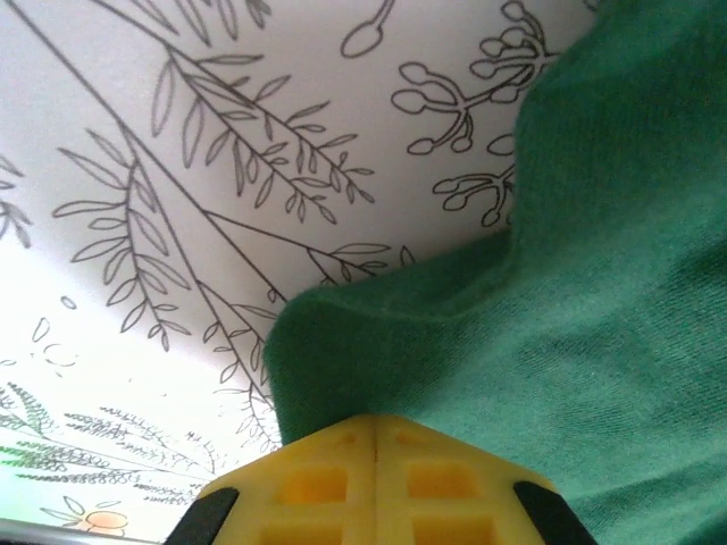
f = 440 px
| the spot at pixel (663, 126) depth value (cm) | 6.1 |
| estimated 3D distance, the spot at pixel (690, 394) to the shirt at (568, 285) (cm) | 5.1 |
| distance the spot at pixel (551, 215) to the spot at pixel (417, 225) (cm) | 2.0 |
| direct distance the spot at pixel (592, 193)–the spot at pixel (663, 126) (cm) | 1.3 |
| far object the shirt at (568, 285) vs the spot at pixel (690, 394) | spot at pixel (690, 394) |
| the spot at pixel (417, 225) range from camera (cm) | 7.1 |
